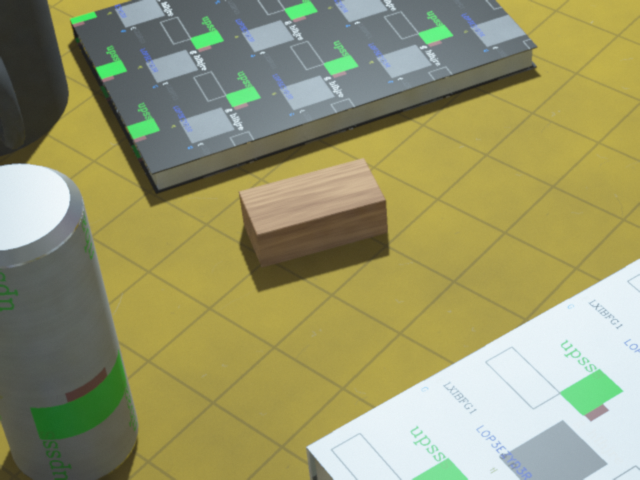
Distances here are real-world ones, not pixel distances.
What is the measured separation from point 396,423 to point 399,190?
166 millimetres

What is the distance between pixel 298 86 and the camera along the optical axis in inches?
30.56

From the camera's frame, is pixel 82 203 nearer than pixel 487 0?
Yes

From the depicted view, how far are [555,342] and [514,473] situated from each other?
0.224 feet

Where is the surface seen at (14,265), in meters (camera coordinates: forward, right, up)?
(0.531, -0.105, -0.009)

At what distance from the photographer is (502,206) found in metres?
0.722

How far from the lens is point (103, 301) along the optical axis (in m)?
0.577

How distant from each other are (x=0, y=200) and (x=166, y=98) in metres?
0.238

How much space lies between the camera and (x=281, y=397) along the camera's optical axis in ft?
2.128

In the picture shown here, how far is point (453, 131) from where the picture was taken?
30.05 inches

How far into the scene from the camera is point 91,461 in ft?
2.003

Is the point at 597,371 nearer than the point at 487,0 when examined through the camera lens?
Yes

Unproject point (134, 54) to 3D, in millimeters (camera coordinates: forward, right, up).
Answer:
(806, -97, 97)

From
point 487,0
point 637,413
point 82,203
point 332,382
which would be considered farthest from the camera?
point 487,0

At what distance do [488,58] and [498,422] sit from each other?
9.72 inches

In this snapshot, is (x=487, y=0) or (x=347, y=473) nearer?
(x=347, y=473)

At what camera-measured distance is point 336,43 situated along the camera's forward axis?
0.800 m

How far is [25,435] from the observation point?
59.8cm

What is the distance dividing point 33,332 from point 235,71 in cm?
27.0

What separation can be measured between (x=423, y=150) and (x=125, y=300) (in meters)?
0.167

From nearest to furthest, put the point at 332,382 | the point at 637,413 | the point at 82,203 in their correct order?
the point at 82,203, the point at 637,413, the point at 332,382

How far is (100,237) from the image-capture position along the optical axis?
0.728m

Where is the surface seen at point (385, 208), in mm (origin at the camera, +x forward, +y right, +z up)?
(704, 30, 14)
